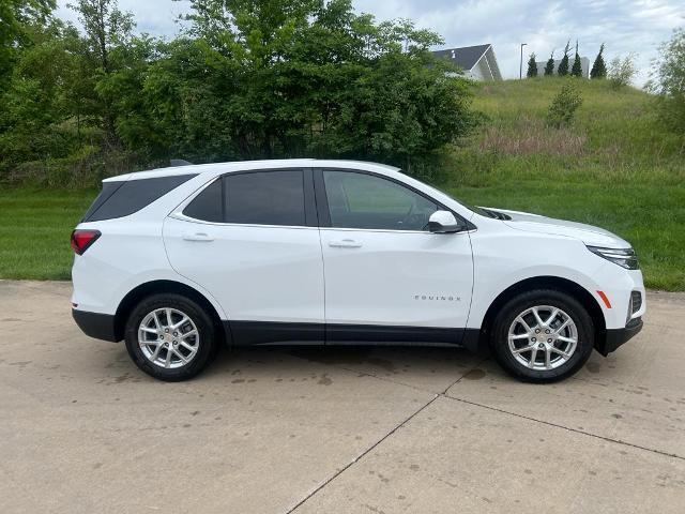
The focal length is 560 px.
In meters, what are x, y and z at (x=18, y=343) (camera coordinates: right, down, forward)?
(-3.10, 0.83, 5.33)

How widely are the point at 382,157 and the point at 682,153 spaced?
9081mm

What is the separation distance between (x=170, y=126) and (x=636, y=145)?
14112mm

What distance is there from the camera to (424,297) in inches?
162

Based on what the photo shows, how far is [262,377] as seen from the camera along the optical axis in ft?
14.5

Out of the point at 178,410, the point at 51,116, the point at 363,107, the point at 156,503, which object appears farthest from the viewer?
the point at 51,116

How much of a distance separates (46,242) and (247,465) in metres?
8.86

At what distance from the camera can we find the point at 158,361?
14.3ft

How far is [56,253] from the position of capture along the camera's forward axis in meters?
9.36

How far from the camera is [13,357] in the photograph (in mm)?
4957

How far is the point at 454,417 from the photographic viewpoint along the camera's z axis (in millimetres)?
3684

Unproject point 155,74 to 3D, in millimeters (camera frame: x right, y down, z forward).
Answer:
(-4818, -4708, 14359)

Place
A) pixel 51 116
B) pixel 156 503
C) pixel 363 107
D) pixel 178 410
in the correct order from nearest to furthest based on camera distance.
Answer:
pixel 156 503 < pixel 178 410 < pixel 363 107 < pixel 51 116

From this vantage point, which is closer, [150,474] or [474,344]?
[150,474]

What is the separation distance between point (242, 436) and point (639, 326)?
3010 millimetres

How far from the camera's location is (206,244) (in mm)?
4211

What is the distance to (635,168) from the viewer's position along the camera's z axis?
592 inches

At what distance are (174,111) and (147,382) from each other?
12.0 metres

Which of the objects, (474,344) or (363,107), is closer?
(474,344)

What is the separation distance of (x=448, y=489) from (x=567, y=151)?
16.2 m

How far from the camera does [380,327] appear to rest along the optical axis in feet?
13.7

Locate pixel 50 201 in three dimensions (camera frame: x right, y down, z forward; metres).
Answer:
(-8.57, -1.62, 16.36)

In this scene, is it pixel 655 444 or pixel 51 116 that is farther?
pixel 51 116
